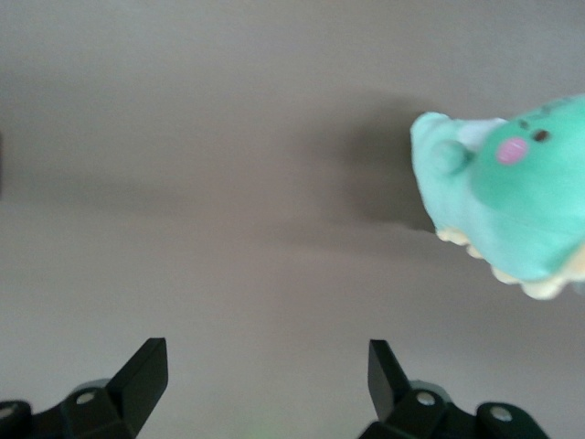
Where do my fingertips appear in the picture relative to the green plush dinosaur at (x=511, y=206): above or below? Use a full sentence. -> In the picture, the fingertips are below the green plush dinosaur at (x=511, y=206).
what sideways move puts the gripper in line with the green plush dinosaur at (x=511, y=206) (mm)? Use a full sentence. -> The lateral move that lines the hand up with the green plush dinosaur at (x=511, y=206) is 147 mm to the right.
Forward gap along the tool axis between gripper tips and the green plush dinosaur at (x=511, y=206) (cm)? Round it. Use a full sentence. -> The forward offset of the green plush dinosaur at (x=511, y=206) from the gripper's fingertips along the tool axis is 6 cm.
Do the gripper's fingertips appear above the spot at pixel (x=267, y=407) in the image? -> Yes.
